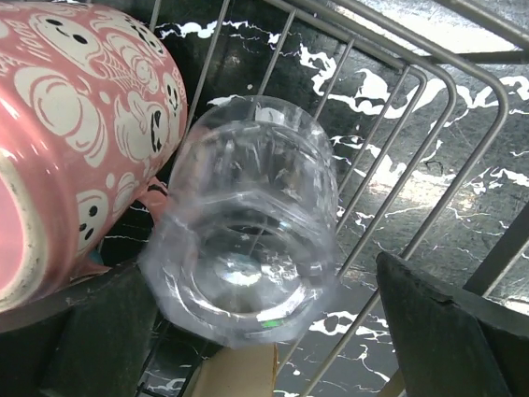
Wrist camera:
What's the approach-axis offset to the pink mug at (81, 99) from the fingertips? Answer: 9 millimeters
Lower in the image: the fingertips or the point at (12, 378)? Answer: The point at (12, 378)
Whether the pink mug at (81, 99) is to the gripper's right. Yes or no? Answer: No
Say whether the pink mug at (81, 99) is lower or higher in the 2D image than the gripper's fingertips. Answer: Higher
